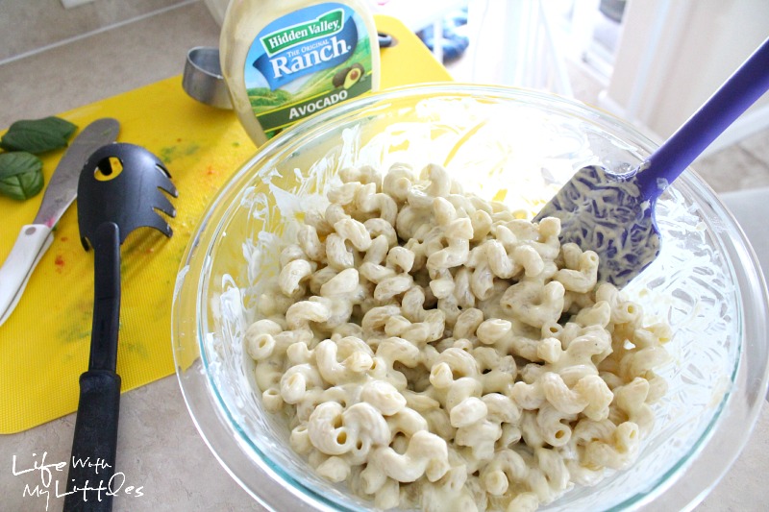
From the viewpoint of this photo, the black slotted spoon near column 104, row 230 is 0.54 metres away.
